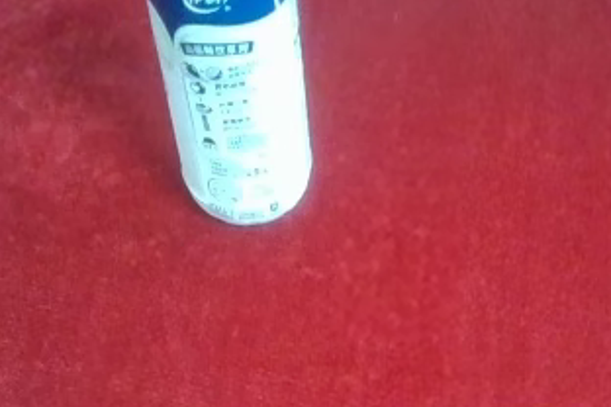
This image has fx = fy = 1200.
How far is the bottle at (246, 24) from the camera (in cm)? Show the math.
True size ≈ 4.8 cm
Opposite edges: (152, 36), (298, 19)
Size in the image = √((298 − 152)² + (36 − 19)²) = 147 px
Distance from the camera = focal length × true size / size in the image = 1200 × 4.8 / 147 = 39.2 cm
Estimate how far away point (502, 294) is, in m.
0.448
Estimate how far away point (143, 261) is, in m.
0.459
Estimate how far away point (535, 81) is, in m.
0.506
